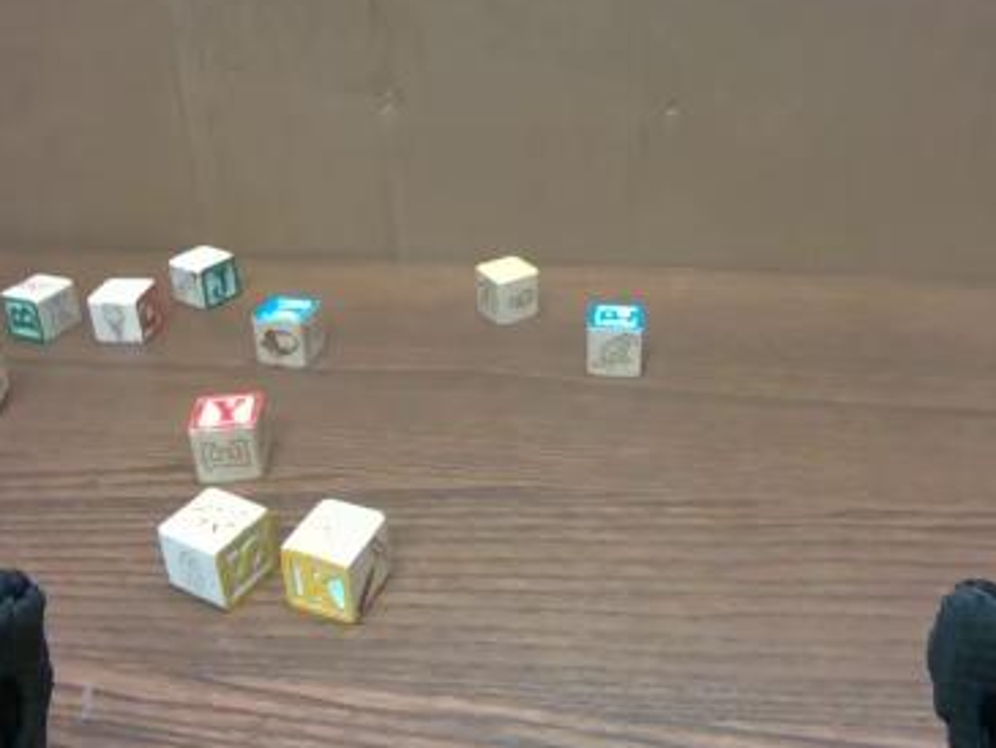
Quick one: fingertip distance to the blue-topped cube @ (285, 323)?
a: 65.3cm b: 42.4cm
Answer: b
The cream cube @ (219, 533) sits on which side of the fingers, left or right?
a: right b: left
Answer: b
What's the depth to the cream cube @ (219, 533)?
a: 18.4cm b: 33.5cm c: 10.2cm d: 60.8cm
Answer: b
